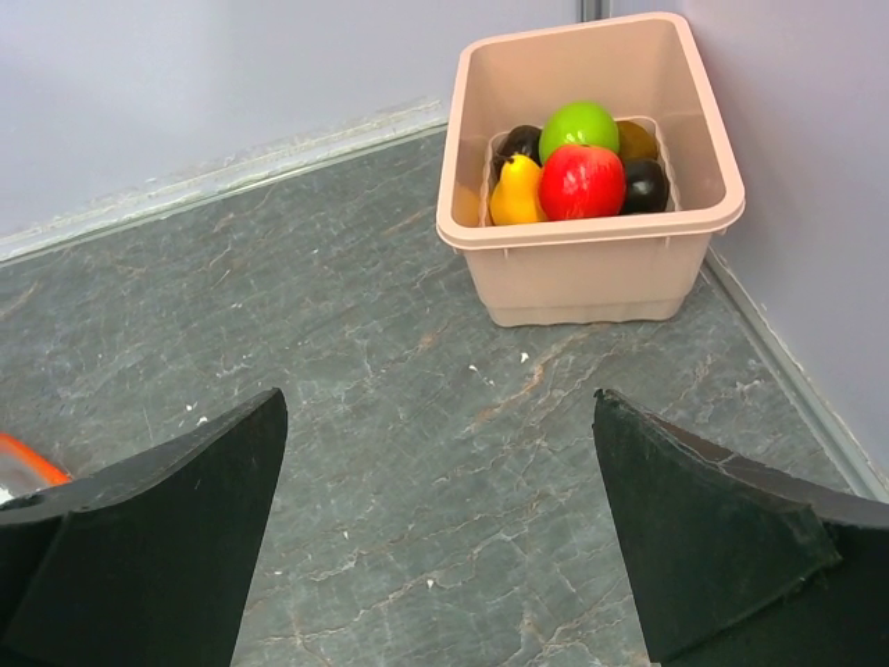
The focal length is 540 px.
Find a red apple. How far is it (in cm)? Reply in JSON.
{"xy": [581, 179], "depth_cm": 46.6}
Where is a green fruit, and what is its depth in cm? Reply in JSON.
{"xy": [585, 124], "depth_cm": 51.9}
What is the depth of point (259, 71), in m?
0.668
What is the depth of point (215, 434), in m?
0.107
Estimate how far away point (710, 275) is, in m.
0.507
